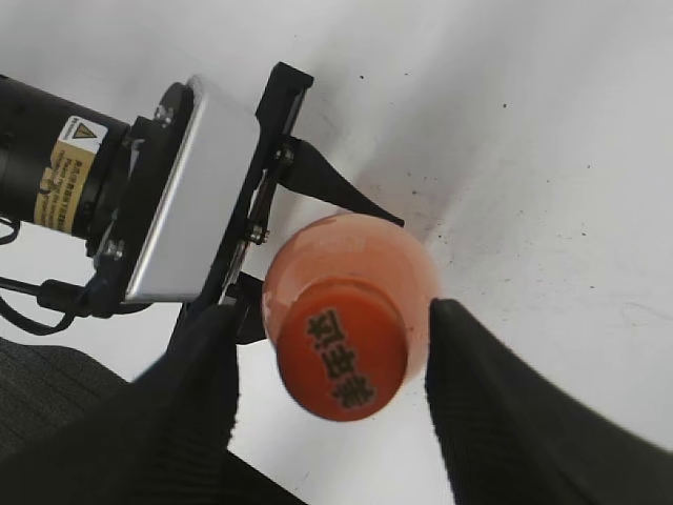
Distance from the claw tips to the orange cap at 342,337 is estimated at 1 cm.
